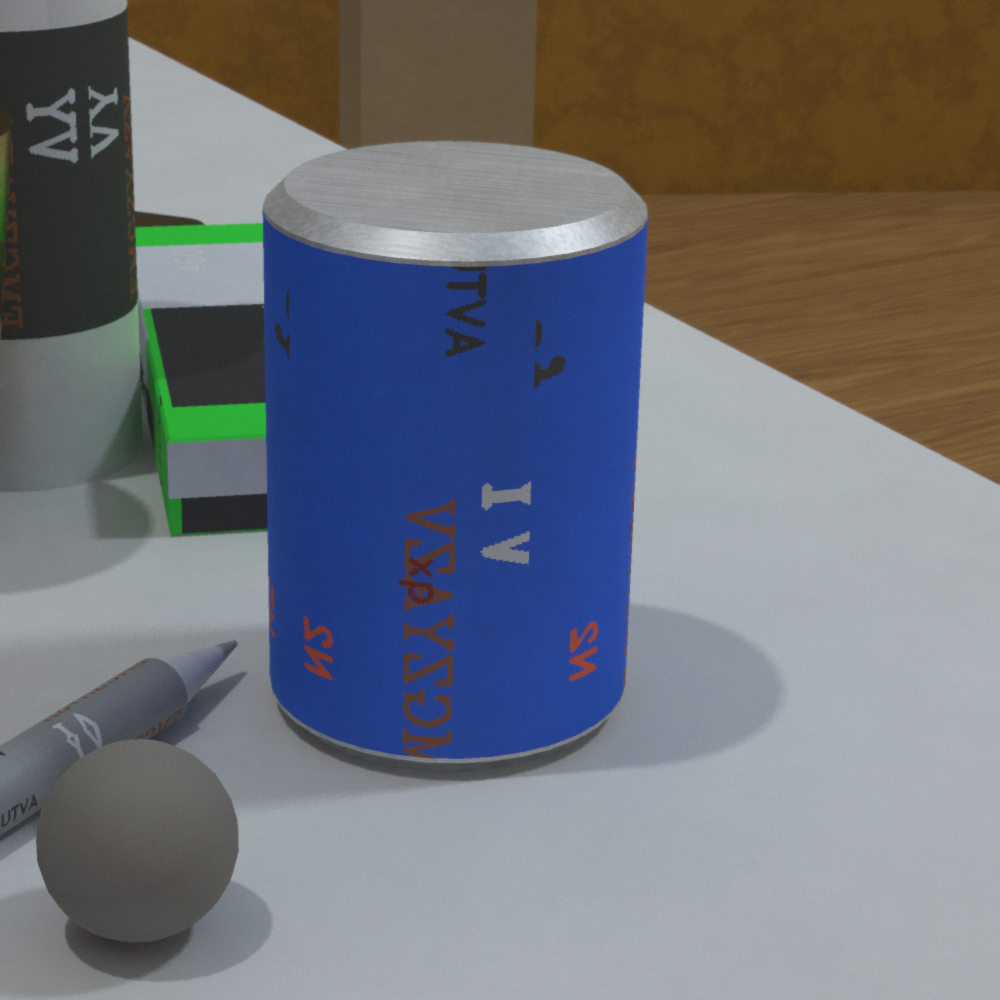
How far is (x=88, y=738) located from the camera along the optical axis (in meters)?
0.462

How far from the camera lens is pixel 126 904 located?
401 millimetres

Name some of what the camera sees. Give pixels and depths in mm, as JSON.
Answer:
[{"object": "ball", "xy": [137, 841], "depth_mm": 399}]

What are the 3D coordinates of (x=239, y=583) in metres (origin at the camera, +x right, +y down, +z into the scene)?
(-0.060, 0.019, 0.555)

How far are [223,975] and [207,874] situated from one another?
0.060 ft

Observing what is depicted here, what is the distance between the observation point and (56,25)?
562 mm

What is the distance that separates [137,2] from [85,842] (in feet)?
11.136

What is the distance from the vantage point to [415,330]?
0.437m

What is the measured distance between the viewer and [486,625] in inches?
18.12

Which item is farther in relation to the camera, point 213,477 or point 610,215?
point 213,477

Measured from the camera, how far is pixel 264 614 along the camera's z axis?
0.540 metres

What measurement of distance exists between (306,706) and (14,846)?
66 mm

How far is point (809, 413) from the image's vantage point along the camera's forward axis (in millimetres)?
666

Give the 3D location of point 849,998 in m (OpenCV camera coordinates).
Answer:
(0.059, 0.084, 0.408)

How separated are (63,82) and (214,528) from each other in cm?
11.1

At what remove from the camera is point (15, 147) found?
0.568 m

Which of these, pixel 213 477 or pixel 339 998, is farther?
pixel 213 477

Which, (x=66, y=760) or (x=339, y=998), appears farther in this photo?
(x=66, y=760)
